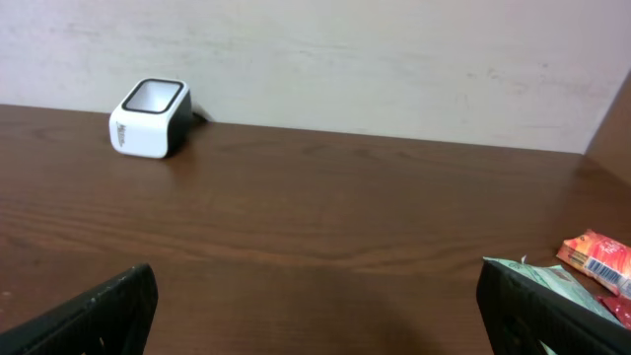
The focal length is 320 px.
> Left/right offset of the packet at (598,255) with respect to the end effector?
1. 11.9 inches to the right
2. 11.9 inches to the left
1.
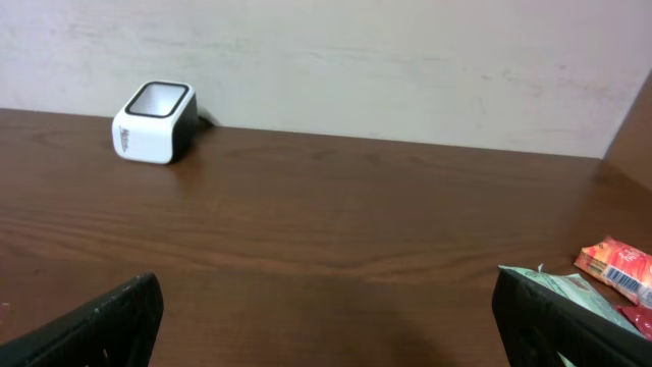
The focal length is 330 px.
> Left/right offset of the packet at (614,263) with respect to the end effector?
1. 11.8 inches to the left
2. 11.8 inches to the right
2.
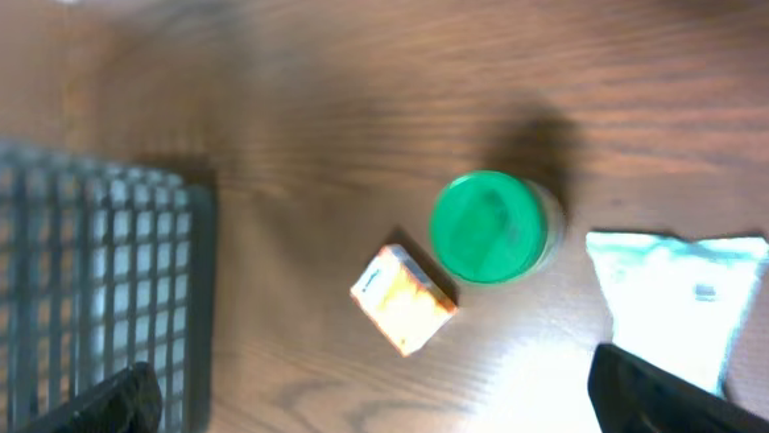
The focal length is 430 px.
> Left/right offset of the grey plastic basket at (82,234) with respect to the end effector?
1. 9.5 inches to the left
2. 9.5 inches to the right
1.
